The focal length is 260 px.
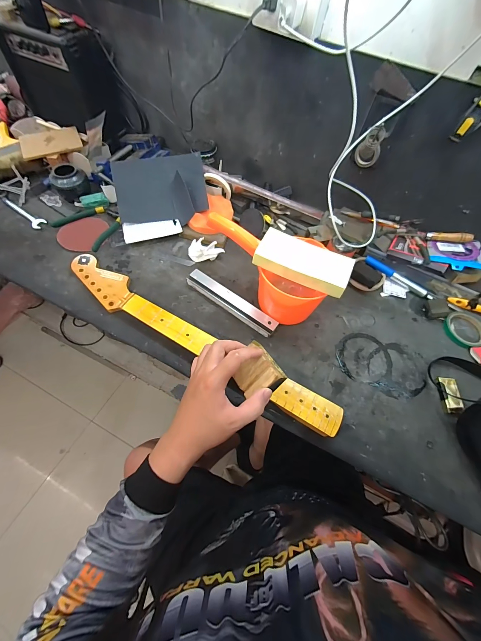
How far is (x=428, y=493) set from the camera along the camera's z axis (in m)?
0.44

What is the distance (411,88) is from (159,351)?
2.277 feet

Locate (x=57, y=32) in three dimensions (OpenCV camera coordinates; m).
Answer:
(-0.410, -0.645, 0.590)

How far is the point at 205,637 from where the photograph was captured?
8.51 inches

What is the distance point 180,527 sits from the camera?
0.53 meters

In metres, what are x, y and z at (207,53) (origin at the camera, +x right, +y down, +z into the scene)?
(-0.076, -0.606, 0.599)

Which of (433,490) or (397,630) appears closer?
(397,630)

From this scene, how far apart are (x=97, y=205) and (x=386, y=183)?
0.73m

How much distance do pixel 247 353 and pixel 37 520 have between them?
1232 millimetres

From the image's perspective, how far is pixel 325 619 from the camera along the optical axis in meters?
0.20

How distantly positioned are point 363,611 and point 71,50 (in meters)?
1.04

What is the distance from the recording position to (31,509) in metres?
0.99

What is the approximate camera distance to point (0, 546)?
0.94 meters

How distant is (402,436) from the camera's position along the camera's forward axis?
485 millimetres

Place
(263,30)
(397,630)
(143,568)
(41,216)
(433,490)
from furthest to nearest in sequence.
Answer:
1. (41,216)
2. (263,30)
3. (433,490)
4. (143,568)
5. (397,630)

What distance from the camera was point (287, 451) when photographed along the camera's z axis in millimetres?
650

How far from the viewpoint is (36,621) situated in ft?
0.98

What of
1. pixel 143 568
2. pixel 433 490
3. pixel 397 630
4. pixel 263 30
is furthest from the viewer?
pixel 263 30

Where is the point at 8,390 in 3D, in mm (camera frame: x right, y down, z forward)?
(-1125, 341, 1277)

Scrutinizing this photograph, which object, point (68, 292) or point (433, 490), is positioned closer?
point (433, 490)

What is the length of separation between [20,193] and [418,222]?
1.03 m

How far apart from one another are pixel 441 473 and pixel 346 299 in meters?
0.37

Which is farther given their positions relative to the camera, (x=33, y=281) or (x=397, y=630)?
(x=33, y=281)
